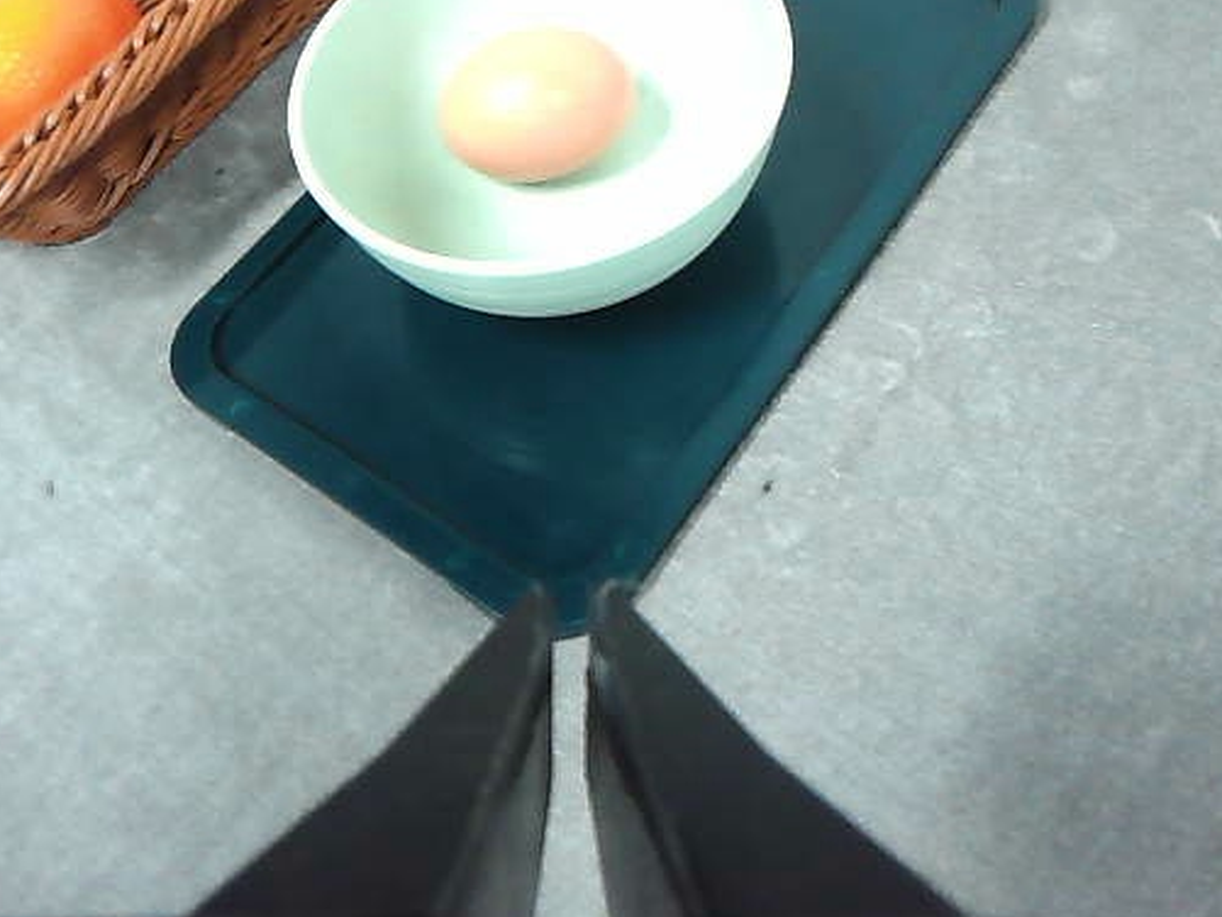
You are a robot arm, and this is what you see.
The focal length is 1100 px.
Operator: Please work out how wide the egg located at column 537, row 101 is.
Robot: 2.0 inches
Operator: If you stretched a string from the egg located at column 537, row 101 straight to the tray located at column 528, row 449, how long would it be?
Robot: 3.9 inches
